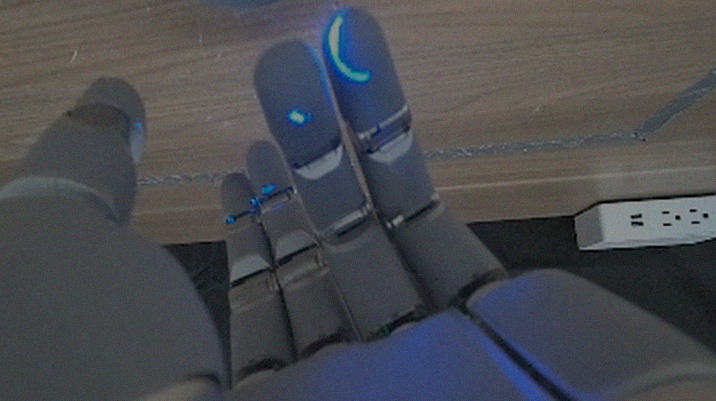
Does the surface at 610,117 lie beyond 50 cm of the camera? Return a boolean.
False
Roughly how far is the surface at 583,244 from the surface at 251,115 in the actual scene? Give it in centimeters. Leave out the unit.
49.2
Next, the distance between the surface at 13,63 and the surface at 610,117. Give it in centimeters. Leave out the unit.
37.9
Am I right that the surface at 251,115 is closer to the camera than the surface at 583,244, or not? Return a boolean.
True
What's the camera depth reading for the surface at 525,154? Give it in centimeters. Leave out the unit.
40.2
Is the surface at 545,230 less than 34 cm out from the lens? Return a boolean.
False
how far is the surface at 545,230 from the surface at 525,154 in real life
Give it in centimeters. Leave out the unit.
26.7
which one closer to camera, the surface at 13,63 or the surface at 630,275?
surface at 13,63
